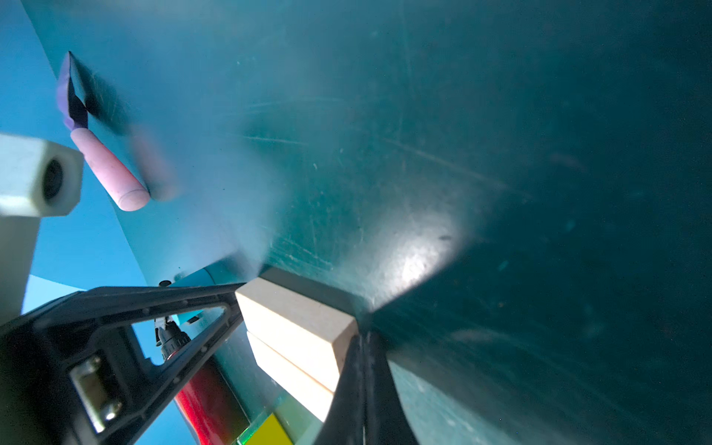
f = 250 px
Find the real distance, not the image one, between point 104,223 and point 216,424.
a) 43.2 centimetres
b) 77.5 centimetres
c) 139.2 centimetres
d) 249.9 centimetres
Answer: a
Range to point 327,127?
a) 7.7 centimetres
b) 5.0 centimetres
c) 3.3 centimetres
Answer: a
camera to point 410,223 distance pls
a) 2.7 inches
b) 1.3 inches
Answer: a
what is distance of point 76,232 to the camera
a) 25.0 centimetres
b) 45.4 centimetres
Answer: b
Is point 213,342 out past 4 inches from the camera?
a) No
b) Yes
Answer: b
